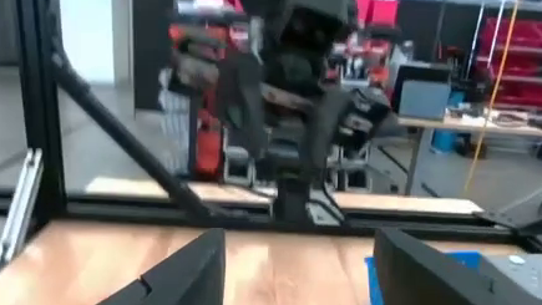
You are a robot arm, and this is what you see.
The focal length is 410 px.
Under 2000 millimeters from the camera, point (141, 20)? no
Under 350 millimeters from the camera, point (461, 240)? no
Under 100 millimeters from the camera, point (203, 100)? no
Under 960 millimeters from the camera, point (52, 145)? yes
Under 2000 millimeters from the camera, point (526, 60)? no
